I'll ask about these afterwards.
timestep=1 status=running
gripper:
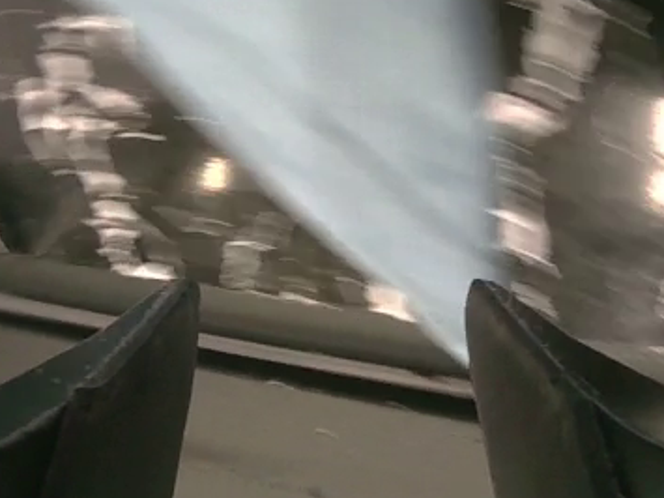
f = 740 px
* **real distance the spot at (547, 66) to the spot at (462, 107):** 1 in
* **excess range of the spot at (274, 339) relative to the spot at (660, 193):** 4 in
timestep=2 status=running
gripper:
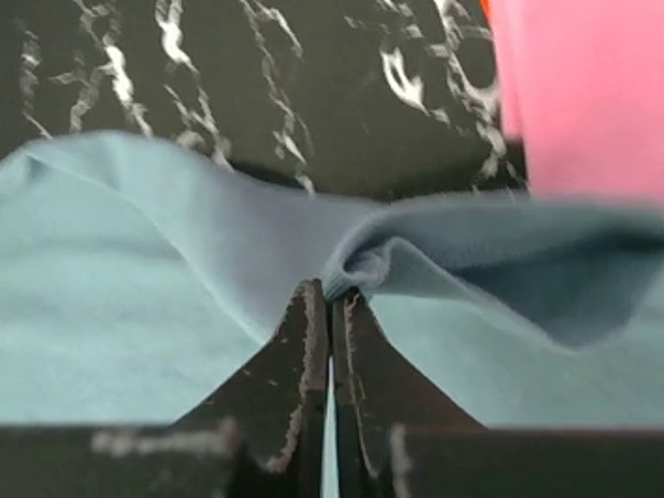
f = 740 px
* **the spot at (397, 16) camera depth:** 12 in
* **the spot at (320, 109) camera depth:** 12 in
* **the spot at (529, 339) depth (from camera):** 9 in
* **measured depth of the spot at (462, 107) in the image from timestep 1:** 8 in
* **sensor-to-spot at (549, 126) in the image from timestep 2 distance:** 9 in
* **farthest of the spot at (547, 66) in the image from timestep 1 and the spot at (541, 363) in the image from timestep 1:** the spot at (547, 66) in the image from timestep 1
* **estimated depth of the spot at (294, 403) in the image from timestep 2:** 3 in
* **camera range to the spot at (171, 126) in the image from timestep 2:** 13 in
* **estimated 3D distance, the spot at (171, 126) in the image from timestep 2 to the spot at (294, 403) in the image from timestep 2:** 11 in
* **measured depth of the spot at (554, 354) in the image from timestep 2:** 10 in
